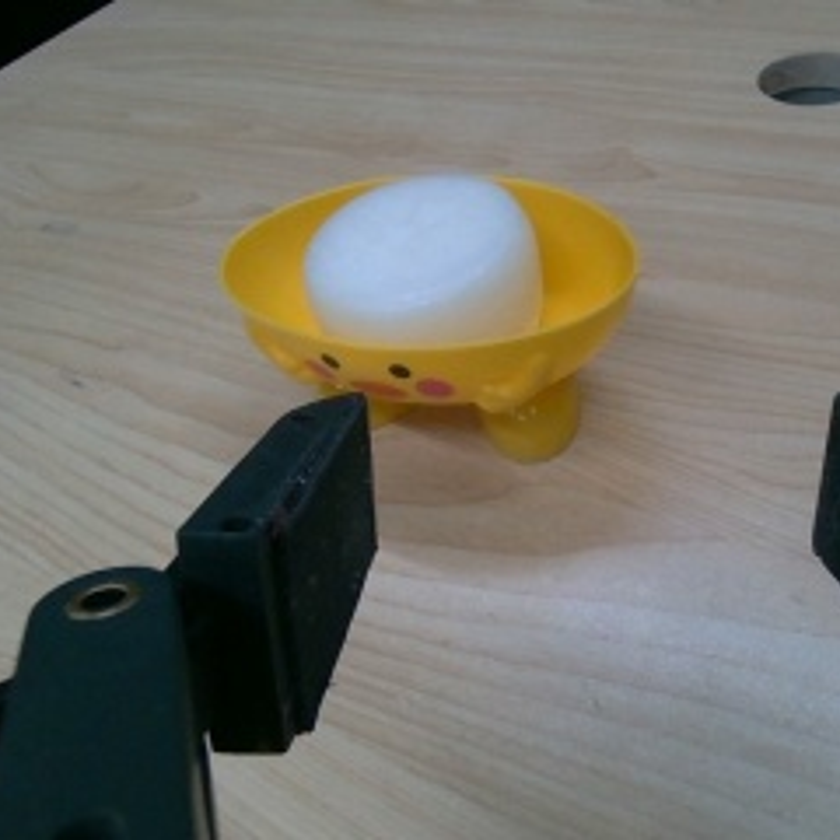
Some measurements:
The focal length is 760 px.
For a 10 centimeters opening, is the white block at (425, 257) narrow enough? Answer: Yep.
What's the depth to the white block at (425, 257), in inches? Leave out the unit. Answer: 7.8
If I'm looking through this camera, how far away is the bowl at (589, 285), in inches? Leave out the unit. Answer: 8.6
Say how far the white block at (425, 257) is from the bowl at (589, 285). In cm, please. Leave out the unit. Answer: 4.9
